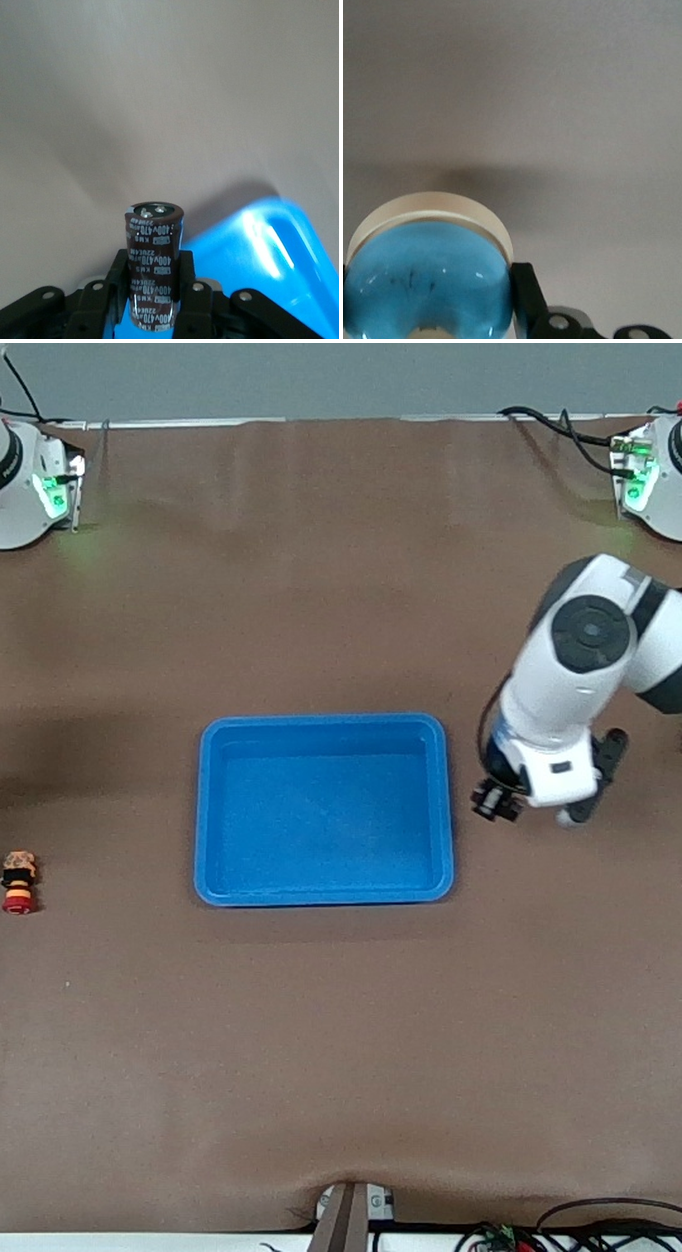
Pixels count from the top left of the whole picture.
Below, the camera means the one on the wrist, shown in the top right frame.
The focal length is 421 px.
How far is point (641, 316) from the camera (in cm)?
21.5
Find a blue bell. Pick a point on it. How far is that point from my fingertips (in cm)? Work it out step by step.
Where the fingertips would meet: at (427, 280), depth ≈ 16.4 cm
Blue bell: at (428, 299), depth ≈ 12.3 cm
Forward = object depth - fingertip depth = 12.3 - 16.4 = -4.1 cm
Right of the fingertips ≈ 0.3 cm
Down from the fingertips ≈ -0.9 cm
Distance = √(forward² + right² + down²) = √((-4.1)² + 0.3² + (-0.9)²) = 4.2 cm
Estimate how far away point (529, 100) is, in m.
0.16
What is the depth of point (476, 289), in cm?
12.6
